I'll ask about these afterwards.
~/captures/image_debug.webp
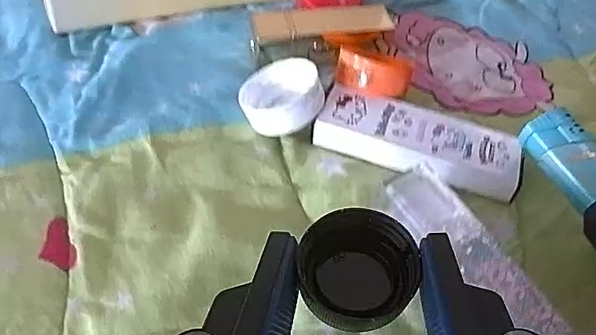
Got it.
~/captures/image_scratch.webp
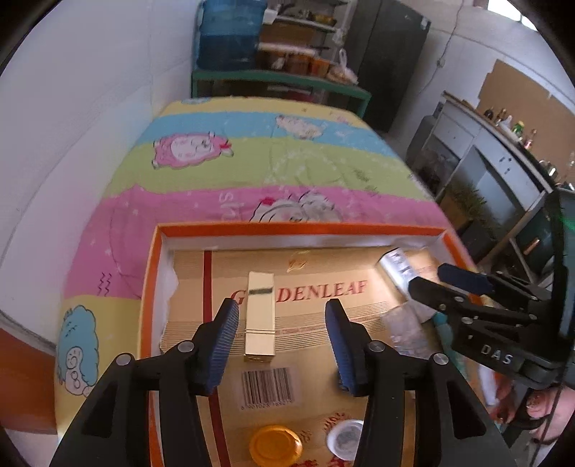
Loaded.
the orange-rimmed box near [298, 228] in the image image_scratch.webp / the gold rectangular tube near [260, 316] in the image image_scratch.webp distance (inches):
3
